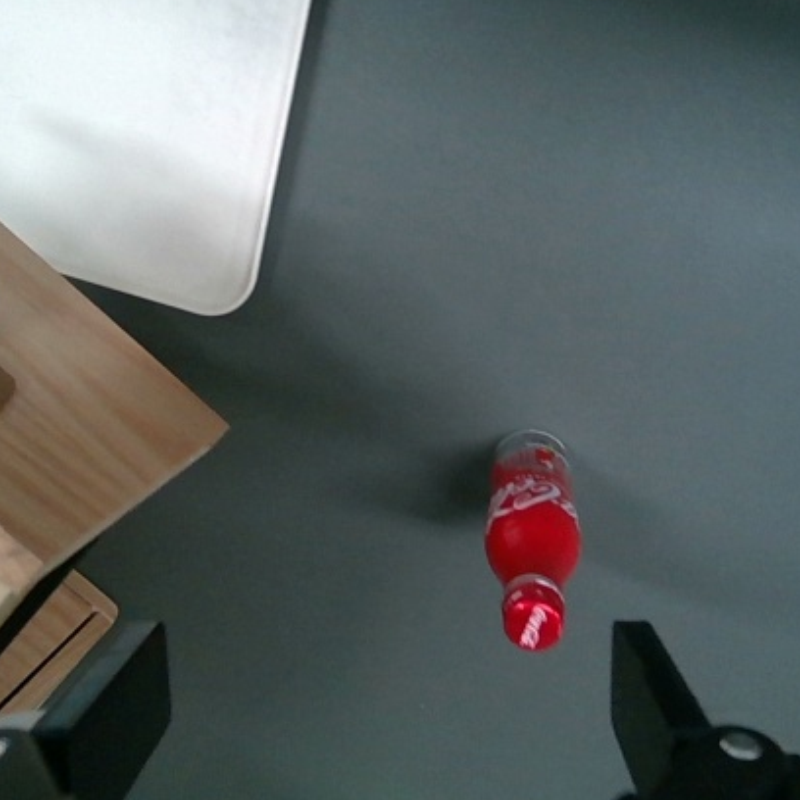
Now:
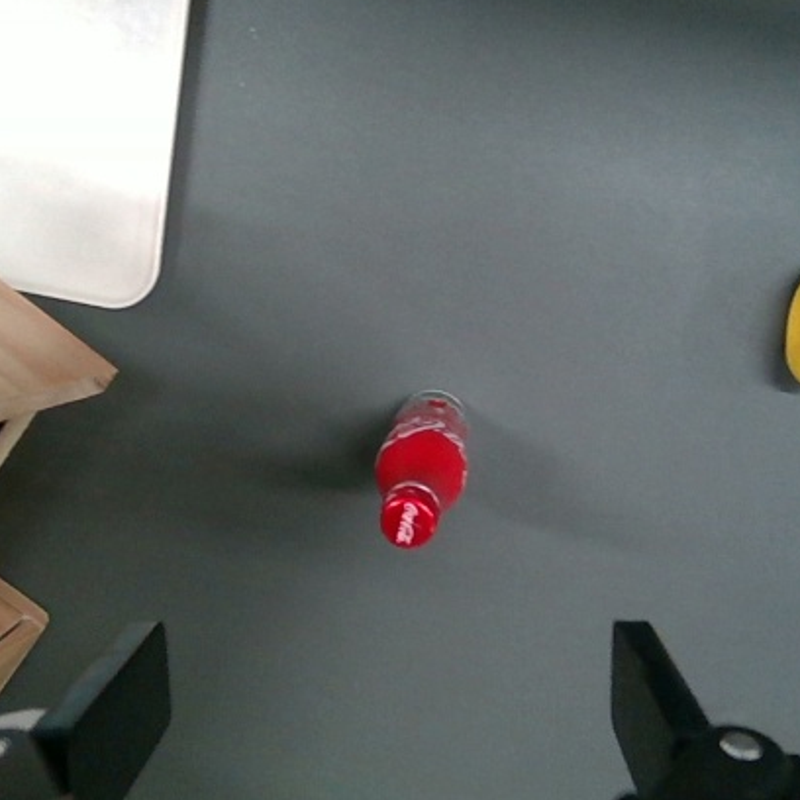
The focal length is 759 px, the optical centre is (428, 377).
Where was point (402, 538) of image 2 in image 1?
[527, 641]
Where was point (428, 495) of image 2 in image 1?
[555, 594]
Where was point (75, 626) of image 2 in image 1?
[143, 621]
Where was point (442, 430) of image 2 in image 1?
[558, 500]
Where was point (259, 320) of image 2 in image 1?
[358, 340]
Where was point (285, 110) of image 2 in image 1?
[407, 119]
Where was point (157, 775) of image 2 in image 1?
[214, 767]
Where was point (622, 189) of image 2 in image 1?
[770, 239]
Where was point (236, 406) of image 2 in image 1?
[325, 425]
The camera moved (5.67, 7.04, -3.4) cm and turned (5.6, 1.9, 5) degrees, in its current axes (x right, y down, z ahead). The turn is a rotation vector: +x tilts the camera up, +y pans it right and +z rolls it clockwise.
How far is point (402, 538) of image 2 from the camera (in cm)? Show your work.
In image 1: (527, 641)
Lens distortion: small
Without the rotation = (527, 641) rotated by (-5.6, -1.9, -5) degrees = (532, 717)
Disparity in y = 717 - 538 = 179 px
Pixels from centre = 717 - 377 = 340 px
Depth = (focal length · move down - pixels from centre · move ahead) / disparity = (759 · 7.04 - 340 · (-3.4)) / 179 = (5343.36 - (-1156)) / 179 = 6499.36 / 179 = 36.3 cm
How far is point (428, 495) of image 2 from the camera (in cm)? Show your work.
In image 1: (555, 594)
Lens distortion: small
Without the rotation = (555, 594) rotated by (-5.6, -1.9, -5) degrees = (555, 664)
Disparity in y = 664 - 495 = 169 px
Pixels from centre = 664 - 377 = 287 px
Depth = (focal length · move down - pixels from centre · move ahead) / disparity = (759 · 7.04 - 287 · (-3.4)) / 169 = (5343.36 - (-975.8)) / 169 = 6319.16 / 169 = 37.4 cm
